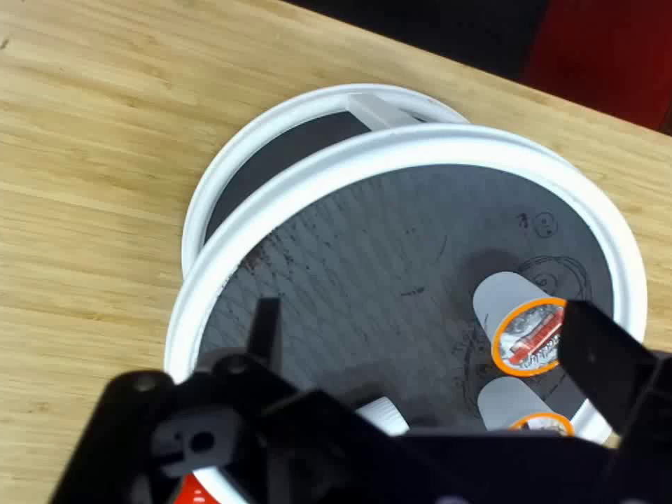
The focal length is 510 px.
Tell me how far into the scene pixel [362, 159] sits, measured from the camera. 10.2 inches
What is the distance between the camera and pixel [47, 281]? 17.5 inches
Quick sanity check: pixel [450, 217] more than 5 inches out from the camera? yes
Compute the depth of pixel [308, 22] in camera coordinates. 15.6 inches
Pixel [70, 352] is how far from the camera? 18.9 inches
